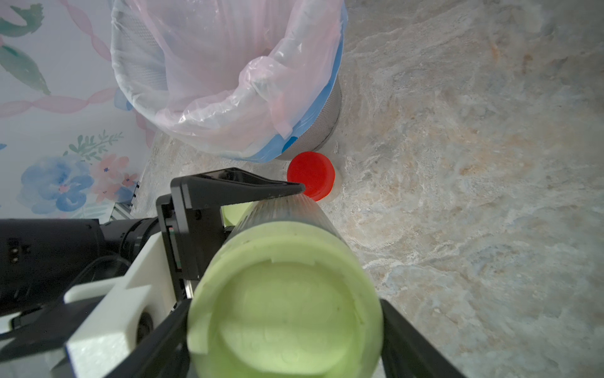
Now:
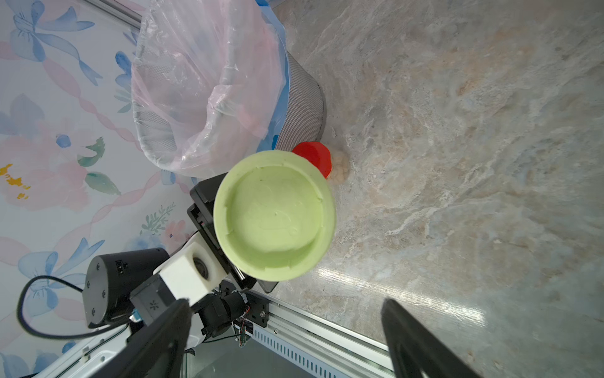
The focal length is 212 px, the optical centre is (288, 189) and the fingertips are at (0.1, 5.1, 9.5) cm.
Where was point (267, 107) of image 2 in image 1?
[302, 104]
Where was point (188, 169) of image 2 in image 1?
[178, 133]
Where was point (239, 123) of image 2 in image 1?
[269, 111]
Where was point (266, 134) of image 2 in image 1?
[287, 133]
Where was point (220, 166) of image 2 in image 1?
[220, 145]
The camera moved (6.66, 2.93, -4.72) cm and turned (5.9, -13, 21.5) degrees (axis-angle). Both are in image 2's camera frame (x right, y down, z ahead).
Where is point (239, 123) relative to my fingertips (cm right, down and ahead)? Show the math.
Match in image 1: (269, 111)
Lens distortion: small
Corrected for the turn = (269, 111) rotated by (-5.9, 13, -21.5) degrees = (294, 138)
Shift in x = 294 − 239 = 55 px
Pixels from centre = 294 − 288 = 6 px
Depth = (focal length × move right − pixels from centre × move ahead) ÷ shift = (212 × 6.66 − 6 × (-4.72)) ÷ 55 = (1411.92 − (-28.32)) ÷ 55 = 1440.24 ÷ 55 = 26.2 cm
Right of the camera ≈ -6.1 cm
Down from the camera ≈ -7.6 cm
Offset = (right, down, depth) − fingertips = (-6.1, -7.6, 26.2) − (0.1, 5.1, 9.5) = (-6.2, -12.7, 16.7) cm
Between the fingers? no
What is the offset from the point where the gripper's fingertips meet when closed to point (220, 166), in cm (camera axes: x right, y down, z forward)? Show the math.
Match in image 1: (220, 145)
Lens distortion: small
Corrected for the turn = (220, 145) rotated by (-5.9, 13, -21.5) degrees = (263, 186)
Shift in x = 263 − 220 = 43 px
Pixels from centre = 263 − 288 = -25 px
Depth = (focal length × move right − pixels from centre × move ahead) ÷ shift = (212 × 6.66 − (-25) × (-4.72)) ÷ 43 = (1411.92 − 118) ÷ 43 = 1293.92 ÷ 43 = 30.1 cm
Right of the camera ≈ -9.7 cm
Down from the camera ≈ -3.0 cm
Offset = (right, down, depth) − fingertips = (-9.7, -3.0, 30.1) − (0.1, 5.1, 9.5) = (-9.8, -8.1, 20.6) cm
Between the fingers? no
